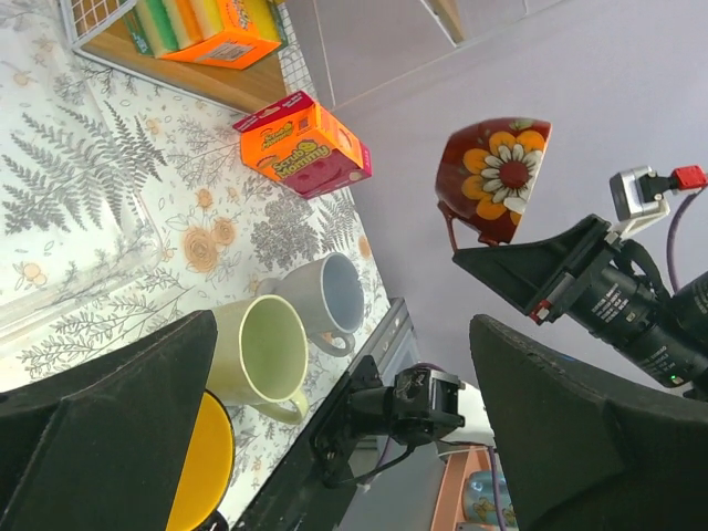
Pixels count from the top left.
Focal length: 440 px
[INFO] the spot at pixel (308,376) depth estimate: 53.0 cm
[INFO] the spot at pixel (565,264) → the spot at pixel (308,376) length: 31.7 cm
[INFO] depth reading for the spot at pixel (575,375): 9.0 cm
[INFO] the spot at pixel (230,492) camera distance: 39.1 cm
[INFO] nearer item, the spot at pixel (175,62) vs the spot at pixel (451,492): The spot at pixel (175,62)
